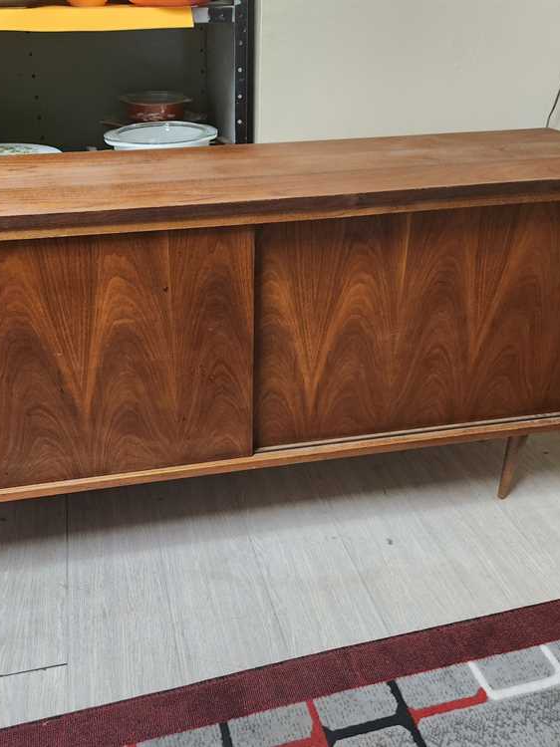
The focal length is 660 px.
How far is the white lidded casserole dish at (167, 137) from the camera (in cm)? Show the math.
Edges: (103, 137), (218, 134)
Real size ≈ 22.8 cm
Size in pixels = sqrt((218 - 103)^2 + (137 - 134)^2) = 115 px
Depth = focal length * real size / size in pixels = 660 * 22.8 / 115 = 130.9 cm
